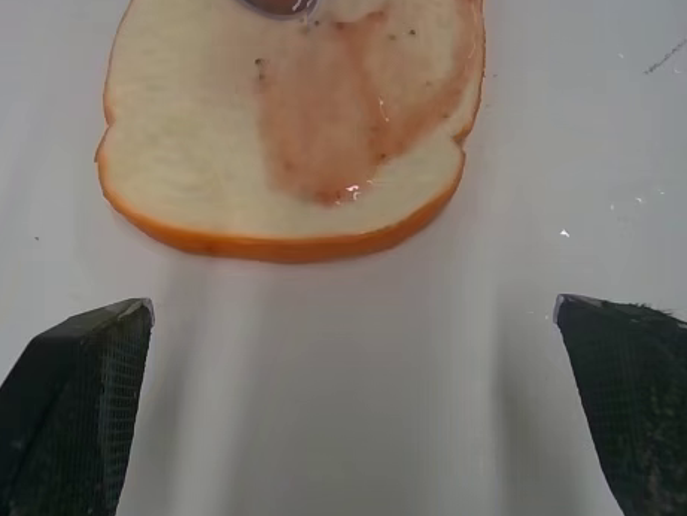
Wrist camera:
In camera coordinates, the surface at (257, 117) has a depth of 0.15 metres.
The distance from the camera to the surface at (227, 363) is 0.14 metres.
The distance between the lens and the surface at (476, 129) is 0.16 metres.
Relative to the camera, the surface at (286, 448) sits at a depth of 0.13 metres.
From the lens, the surface at (201, 293) is about 0.15 metres away.
From the lens, the surface at (426, 269) is about 0.15 metres away.
The distance of the surface at (476, 129) from the surface at (426, 269) is about 0.04 metres.
